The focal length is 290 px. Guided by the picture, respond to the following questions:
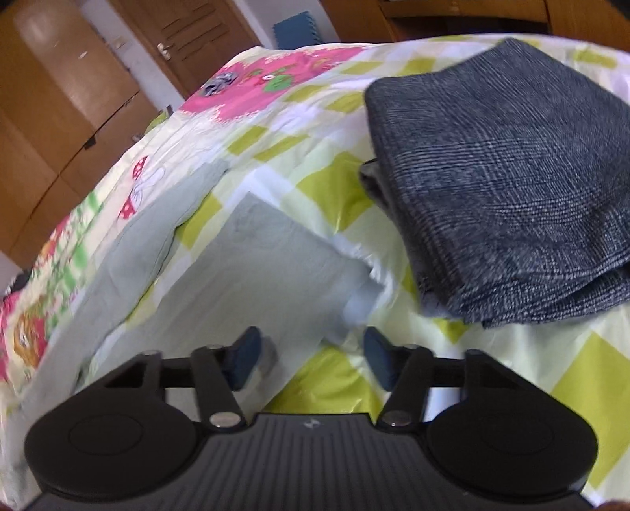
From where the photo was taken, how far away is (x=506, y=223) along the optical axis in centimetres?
9.8

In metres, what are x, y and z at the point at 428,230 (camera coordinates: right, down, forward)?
(0.044, -0.012, 0.103)

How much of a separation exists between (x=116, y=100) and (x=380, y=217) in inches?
82.85

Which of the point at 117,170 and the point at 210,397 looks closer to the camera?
the point at 210,397

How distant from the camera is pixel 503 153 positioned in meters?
0.119

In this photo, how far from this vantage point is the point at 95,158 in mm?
1517

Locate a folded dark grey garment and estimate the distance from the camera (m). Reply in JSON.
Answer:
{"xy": [504, 173], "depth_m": 0.115}

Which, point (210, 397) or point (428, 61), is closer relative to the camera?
point (210, 397)

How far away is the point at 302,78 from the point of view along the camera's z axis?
469 millimetres

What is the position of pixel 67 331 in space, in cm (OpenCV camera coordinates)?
(-37.5, 10.6, 33.3)

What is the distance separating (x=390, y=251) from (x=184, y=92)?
2639 mm

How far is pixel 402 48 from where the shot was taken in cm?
35.9

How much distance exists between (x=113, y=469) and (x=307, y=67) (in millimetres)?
632

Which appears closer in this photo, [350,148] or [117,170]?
[350,148]

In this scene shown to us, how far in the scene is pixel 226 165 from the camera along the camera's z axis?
309 mm

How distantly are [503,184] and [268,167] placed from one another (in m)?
0.193

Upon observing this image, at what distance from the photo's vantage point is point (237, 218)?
230mm

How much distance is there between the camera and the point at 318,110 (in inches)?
12.29
